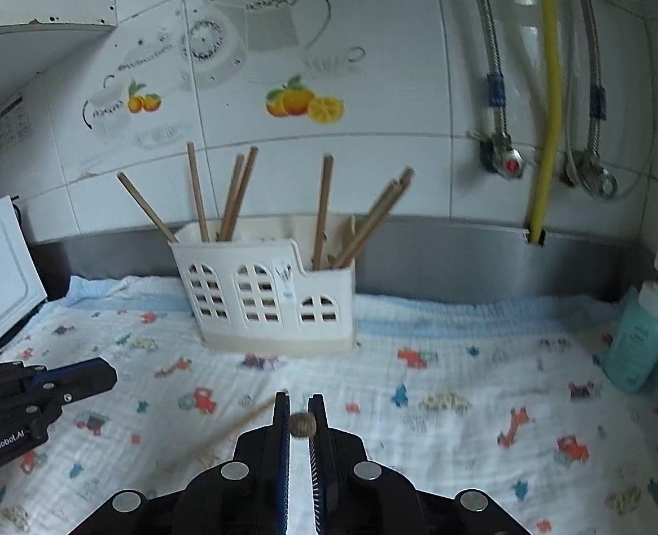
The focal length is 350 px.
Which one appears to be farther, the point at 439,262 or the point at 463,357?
the point at 439,262

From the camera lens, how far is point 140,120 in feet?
1.46

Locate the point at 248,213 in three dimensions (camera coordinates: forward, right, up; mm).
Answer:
(493, -115, 80)

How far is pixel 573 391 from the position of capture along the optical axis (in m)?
0.29

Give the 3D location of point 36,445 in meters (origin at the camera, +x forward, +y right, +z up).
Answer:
(0.108, -0.143, -0.083)

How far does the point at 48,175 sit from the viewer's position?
513 mm

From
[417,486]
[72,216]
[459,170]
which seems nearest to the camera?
[417,486]

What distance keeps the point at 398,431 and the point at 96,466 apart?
0.30 metres

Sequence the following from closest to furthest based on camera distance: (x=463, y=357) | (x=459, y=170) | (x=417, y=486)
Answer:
(x=417, y=486), (x=463, y=357), (x=459, y=170)

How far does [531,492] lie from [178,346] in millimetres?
427

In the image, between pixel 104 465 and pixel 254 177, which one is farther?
pixel 254 177

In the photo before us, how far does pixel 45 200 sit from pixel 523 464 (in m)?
0.88

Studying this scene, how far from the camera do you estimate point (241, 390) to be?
1.106ft

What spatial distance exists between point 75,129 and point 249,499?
2.164 feet

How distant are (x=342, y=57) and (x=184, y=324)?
41.2 cm

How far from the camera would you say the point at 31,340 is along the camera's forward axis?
0.43 meters

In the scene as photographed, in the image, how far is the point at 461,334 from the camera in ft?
1.31

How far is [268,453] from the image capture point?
0.260 ft

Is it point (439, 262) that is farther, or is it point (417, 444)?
point (439, 262)

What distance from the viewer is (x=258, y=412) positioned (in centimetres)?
31.0

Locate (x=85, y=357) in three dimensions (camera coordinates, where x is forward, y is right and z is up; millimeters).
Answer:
(393, -345, -118)

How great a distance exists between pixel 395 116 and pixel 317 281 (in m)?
0.23

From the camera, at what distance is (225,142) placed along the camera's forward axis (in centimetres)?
44.9
